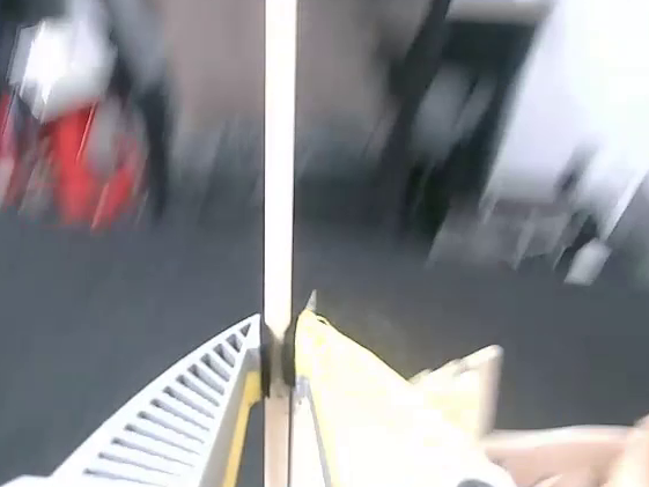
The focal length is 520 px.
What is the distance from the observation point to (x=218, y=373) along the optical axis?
0.104 m

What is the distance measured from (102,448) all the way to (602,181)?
181.5 cm

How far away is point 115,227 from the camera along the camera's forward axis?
1.809 ft

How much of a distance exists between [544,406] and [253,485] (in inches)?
8.76

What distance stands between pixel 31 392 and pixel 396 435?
385mm

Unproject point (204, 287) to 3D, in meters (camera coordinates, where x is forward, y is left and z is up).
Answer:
(0.485, 0.112, -0.041)

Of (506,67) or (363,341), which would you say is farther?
(506,67)

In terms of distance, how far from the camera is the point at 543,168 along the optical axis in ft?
6.005

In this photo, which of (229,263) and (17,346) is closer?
(17,346)

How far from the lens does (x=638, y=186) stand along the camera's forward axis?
4.683 feet

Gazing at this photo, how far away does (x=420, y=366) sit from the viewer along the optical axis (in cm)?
42.5

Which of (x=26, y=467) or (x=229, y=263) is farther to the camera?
(x=229, y=263)

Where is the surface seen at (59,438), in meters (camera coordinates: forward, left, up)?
(0.359, 0.183, -0.135)

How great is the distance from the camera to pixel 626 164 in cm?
151.1

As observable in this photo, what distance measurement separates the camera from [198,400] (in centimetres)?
9.5

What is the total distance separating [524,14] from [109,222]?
1376 millimetres

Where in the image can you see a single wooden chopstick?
(279,139)

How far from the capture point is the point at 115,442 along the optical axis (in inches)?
3.28
